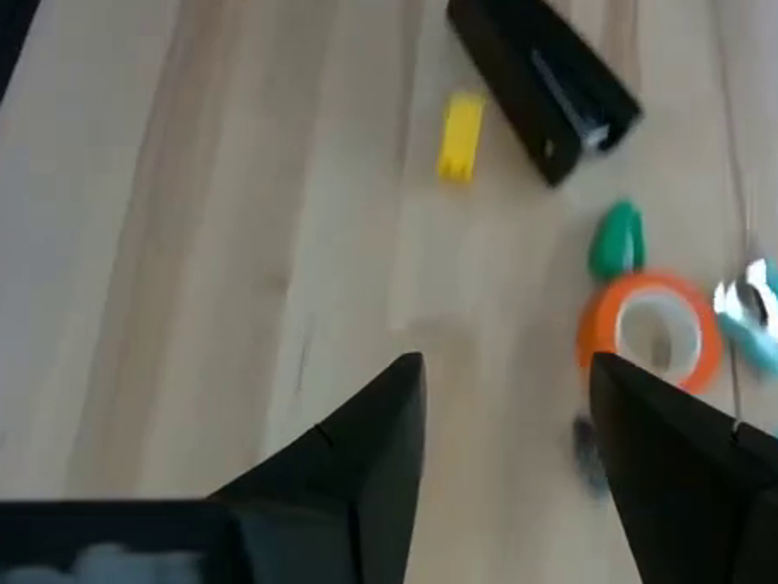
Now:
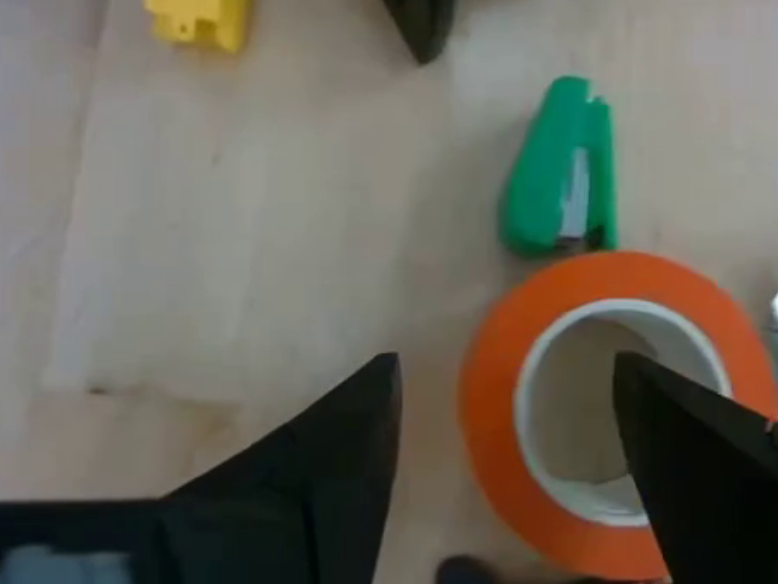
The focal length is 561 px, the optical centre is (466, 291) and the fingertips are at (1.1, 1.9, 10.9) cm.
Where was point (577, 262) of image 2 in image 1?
[630, 279]
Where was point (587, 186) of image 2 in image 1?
[632, 248]
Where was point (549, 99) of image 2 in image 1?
[618, 210]
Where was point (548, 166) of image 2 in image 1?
[618, 238]
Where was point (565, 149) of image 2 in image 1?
[625, 231]
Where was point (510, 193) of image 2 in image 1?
[595, 251]
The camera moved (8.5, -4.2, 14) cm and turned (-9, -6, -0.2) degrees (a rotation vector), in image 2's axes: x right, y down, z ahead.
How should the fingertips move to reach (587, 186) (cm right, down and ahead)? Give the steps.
In image 1: (632, 248)
Lens distortion: small
Without the rotation = (632, 248) rotated by (9, 6, 0.2) degrees = (704, 155)
Disparity in x = 704 - 587 = 117 px
Pixels from centre = 704 - 466 = 238 px
Depth = (focal length * move right - pixels from centre * move ahead) / disparity = (561 * 8.5 - 238 * 14) / 117 = (4768.5 - 3332) / 117 = 1436.5 / 117 = 12.3 cm
Right of the camera = (x - centre x) * depth / focal length = (587 - 466) * 12.3 / 561 = 2.7 cm
Down from the camera = (y - centre y) * depth / focal length = (186 - 291) * 12.3 / 561 = -2.3 cm
Offset = (right, down, depth) - fingertips = (2.7, -2.3, 12.3) - (1.1, 1.9, 10.9) = (1.6, -4.2, 1.4) cm
Between the fingers? no
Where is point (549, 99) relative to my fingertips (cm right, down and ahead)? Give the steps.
In image 1: (618, 210)
Lens distortion: small
Without the rotation = (618, 210) rotated by (9, 6, 0.2) degrees = (691, 113)
Disparity in x = 691 - 549 = 142 px
Pixels from centre = 691 - 466 = 225 px
Depth = (focal length * move right - pixels from centre * move ahead) / disparity = (561 * 8.5 - 225 * 14) / 142 = (4768.5 - 3150) / 142 = 1618.5 / 142 = 11.4 cm
Right of the camera = (x - centre x) * depth / focal length = (549 - 466) * 11.4 / 561 = 1.7 cm
Down from the camera = (y - centre y) * depth / focal length = (99 - 291) * 11.4 / 561 = -3.9 cm
Offset = (right, down, depth) - fingertips = (1.7, -3.9, 11.4) - (1.1, 1.9, 10.9) = (0.6, -5.8, 0.5) cm
Between the fingers? no
